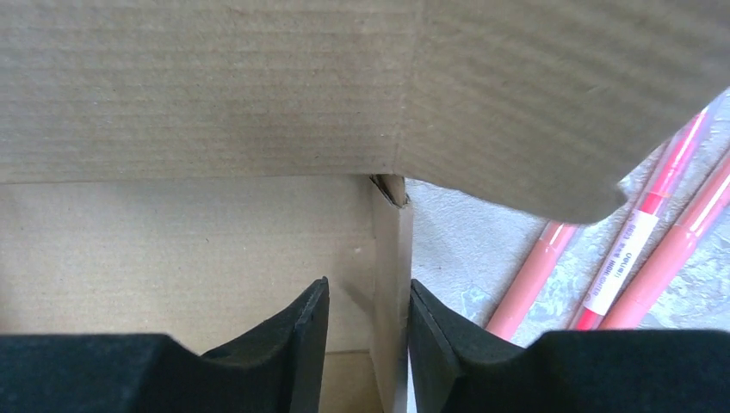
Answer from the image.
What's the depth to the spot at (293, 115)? Approximately 76 millimeters
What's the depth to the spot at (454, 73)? Approximately 68 millimeters
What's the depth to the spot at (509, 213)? Approximately 166 millimeters
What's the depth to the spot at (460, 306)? Approximately 175 millimeters
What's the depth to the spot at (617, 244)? Approximately 163 millimeters
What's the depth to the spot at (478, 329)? Approximately 92 millimeters
